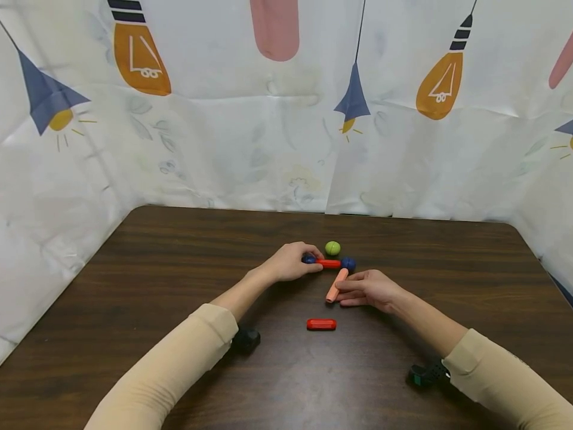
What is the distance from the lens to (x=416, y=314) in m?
0.419

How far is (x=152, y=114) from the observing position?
0.597m

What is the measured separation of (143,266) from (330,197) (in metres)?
0.436

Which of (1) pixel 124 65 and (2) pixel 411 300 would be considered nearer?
(2) pixel 411 300

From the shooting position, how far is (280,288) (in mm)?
574

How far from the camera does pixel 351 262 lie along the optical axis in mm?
572

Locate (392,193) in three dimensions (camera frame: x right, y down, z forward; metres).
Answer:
(0.271, -0.063, 0.676)

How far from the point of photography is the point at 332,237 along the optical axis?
66.8 centimetres

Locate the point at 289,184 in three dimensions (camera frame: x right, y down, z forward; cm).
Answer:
(1.1, -8.4, 69.7)

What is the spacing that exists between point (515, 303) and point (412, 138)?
43.9 centimetres

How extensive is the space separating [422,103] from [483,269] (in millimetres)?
419

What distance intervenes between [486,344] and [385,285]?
0.551ft

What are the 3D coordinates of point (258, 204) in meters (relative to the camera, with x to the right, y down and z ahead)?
(-0.069, -0.030, 0.733)

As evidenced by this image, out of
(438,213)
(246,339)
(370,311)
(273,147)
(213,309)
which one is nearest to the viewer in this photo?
(213,309)

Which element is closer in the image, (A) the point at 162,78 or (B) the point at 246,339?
(B) the point at 246,339

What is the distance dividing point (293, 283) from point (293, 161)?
0.996 ft

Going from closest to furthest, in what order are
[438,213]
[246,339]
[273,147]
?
1. [246,339]
2. [273,147]
3. [438,213]

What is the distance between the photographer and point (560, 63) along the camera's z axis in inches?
15.68

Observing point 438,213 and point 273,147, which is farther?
point 438,213

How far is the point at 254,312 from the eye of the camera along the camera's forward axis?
0.534m

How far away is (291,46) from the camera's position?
471mm

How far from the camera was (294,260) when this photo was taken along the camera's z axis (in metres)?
0.512

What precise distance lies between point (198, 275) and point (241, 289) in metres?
0.187
